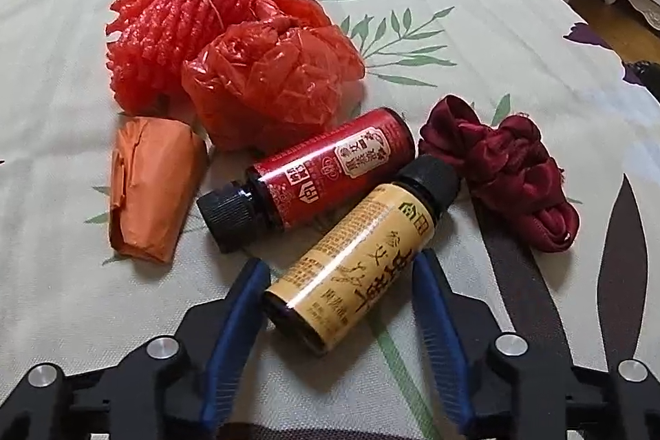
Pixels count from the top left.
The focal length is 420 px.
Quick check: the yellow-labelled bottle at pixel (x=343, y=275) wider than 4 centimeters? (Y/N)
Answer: N
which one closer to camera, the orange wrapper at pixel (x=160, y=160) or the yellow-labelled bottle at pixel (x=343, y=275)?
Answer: the yellow-labelled bottle
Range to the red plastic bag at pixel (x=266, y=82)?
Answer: 0.128 meters
